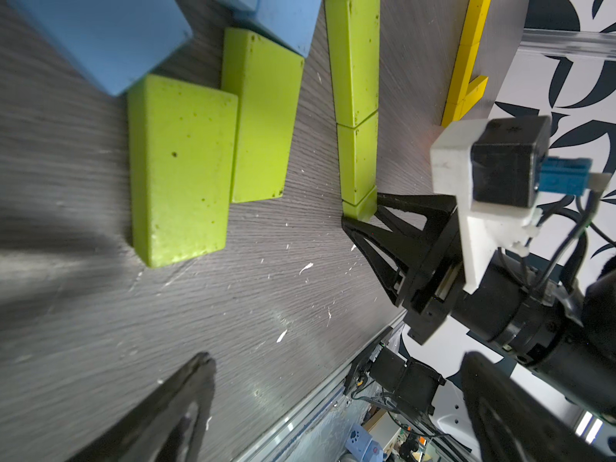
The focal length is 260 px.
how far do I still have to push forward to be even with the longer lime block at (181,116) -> 2.4cm
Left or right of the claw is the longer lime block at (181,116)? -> Left
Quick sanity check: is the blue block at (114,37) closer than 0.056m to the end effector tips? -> No
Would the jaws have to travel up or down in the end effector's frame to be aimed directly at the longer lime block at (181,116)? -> Up
